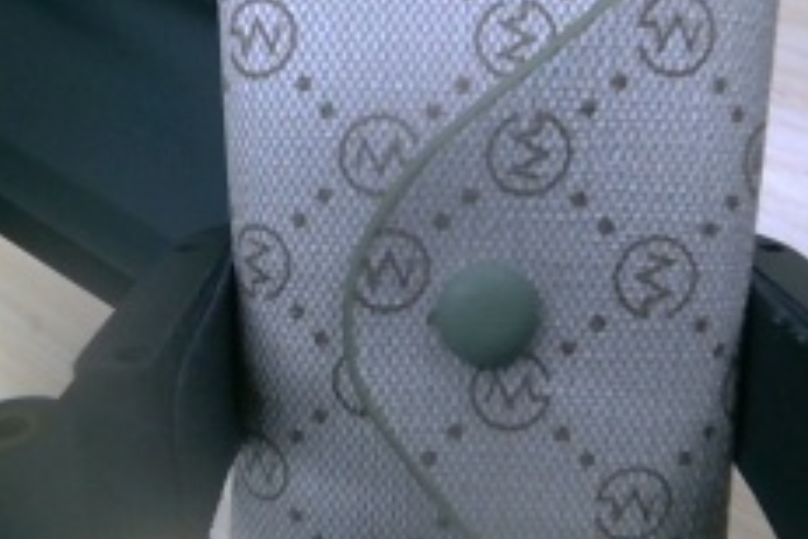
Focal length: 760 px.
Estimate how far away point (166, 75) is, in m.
0.25
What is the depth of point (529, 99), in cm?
7.3
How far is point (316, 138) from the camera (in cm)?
7.6
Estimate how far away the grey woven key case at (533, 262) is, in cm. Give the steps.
Actual size ~ 5.4 cm
Endpoints: (237, 267), (751, 259)
Apparent size = sqrt((751 - 237)**2 + (267 - 259)**2) = 514 px
Depth = focal length * actual size / apparent size = 760 * 5.4 / 514 = 8.0 cm
